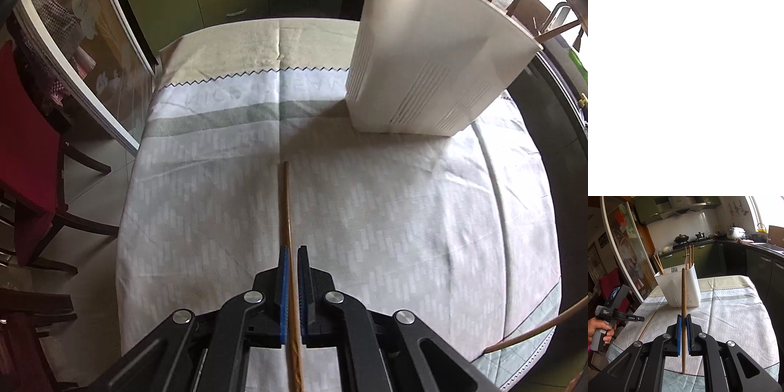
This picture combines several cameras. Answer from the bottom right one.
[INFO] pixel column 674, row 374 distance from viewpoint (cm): 17.0
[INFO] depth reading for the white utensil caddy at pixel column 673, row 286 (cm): 32.1
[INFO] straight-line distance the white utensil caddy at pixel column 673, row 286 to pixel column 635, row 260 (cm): 101.9
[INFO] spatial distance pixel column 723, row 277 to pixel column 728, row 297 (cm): 17.8
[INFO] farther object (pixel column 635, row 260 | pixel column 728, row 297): pixel column 635, row 260
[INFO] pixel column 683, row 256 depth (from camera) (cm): 165.5
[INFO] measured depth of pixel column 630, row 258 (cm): 91.5
